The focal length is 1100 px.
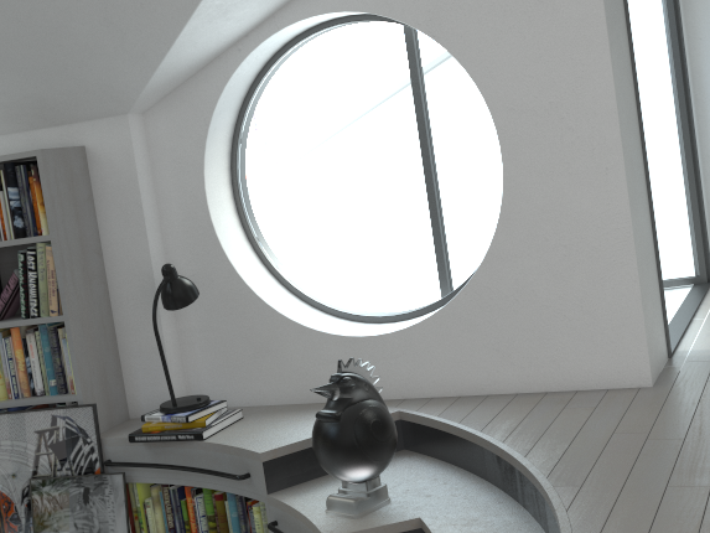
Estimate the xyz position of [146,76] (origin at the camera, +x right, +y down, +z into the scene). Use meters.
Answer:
(-0.93, -0.85, 4.89)

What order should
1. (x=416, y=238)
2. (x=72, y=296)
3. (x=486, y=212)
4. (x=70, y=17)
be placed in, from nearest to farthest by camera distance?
(x=70, y=17) → (x=72, y=296) → (x=416, y=238) → (x=486, y=212)

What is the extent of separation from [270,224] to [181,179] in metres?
20.5

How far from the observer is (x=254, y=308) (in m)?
5.24

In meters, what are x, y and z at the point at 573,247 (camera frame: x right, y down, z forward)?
(0.91, -0.08, 4.60)

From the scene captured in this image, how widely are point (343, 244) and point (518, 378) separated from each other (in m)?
20.8

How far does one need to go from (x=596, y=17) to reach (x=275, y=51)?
1596 mm

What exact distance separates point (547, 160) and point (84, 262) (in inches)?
87.7

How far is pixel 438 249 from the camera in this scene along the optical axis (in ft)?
74.4

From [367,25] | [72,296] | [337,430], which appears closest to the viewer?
[337,430]

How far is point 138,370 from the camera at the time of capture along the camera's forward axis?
540 centimetres

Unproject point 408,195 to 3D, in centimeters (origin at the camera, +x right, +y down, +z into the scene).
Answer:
(123, -164, 2526)

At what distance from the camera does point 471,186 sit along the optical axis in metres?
41.9

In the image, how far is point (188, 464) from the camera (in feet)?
15.9

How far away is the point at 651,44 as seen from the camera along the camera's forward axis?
28043 millimetres

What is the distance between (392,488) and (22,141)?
8.47ft

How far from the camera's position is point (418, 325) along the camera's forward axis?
4930mm

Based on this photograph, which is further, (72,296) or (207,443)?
(72,296)

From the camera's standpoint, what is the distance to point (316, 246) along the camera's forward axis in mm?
25636

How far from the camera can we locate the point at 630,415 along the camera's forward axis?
13.7 ft

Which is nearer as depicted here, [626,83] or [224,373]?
[626,83]

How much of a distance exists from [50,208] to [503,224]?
6.77ft
